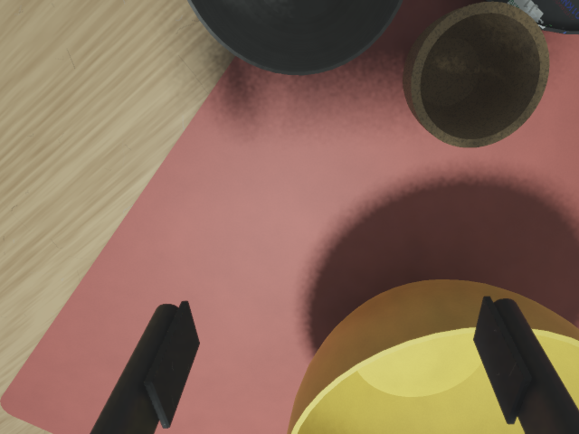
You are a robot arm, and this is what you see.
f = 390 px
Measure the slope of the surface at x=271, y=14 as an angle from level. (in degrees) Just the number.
40

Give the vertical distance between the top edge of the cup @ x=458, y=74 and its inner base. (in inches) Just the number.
1.7

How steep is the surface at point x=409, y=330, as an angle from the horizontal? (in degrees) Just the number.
88

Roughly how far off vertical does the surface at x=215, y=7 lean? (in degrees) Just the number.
25

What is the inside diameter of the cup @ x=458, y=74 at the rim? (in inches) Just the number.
1.9

